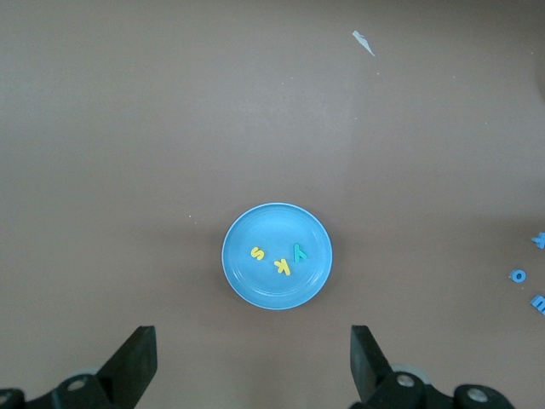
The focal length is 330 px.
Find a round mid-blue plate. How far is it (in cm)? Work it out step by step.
Location: (277, 251)
Edges: (222, 256), (332, 256)
Apparent size = 332 - 222 = 110 px
Real size: about 19.7 cm
Distance = focal length * real size / apparent size = 330 * 19.7 / 110 = 59.1 cm
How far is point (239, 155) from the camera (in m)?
0.589
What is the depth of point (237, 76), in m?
0.570
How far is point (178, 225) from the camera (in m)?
0.607
